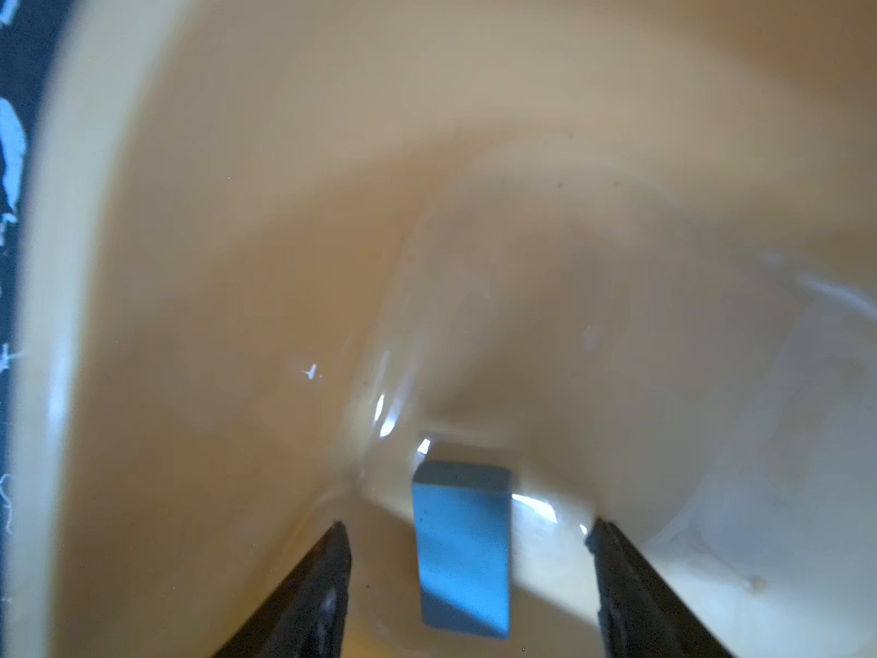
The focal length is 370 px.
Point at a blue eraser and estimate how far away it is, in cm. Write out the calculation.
Position in the image: (462, 494)
Edge pixels: (417, 548), (510, 550)
Span in the image = sqrt((510 - 417)^2 + (550 - 548)^2) = 93 px
Real span: about 2.4 cm
Distance from the camera = focal length * real span / span in the image = 370 * 2.4 / 93 = 9.5 cm
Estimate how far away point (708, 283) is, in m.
0.076
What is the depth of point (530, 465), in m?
0.092
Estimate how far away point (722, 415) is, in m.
0.082
